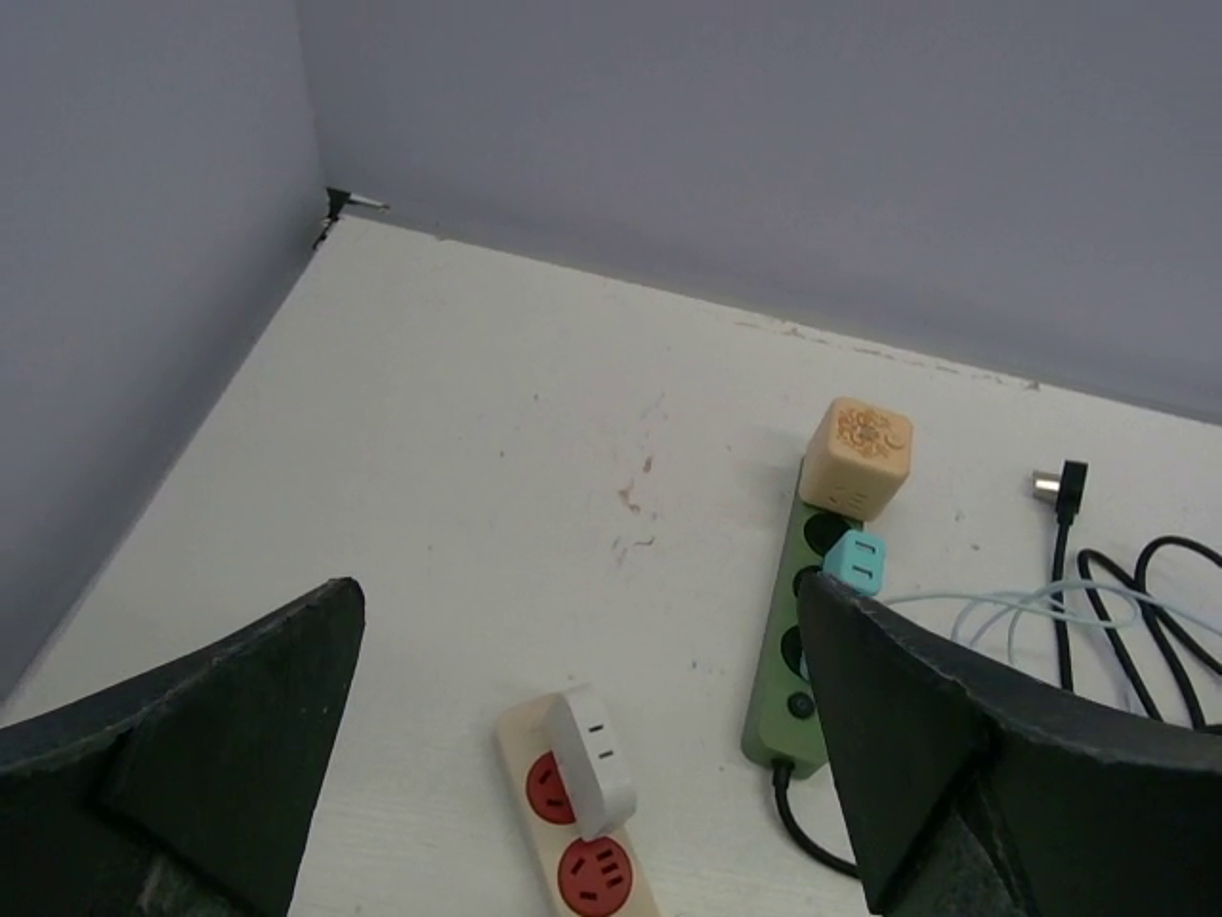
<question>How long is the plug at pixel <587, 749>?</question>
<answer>I make the plug at pixel <587, 749> about 6.4 cm.</answer>
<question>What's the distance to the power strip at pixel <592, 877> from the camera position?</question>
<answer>Depth: 35.4 cm.</answer>
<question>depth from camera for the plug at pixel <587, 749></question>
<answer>Roughly 33.3 cm.</answer>
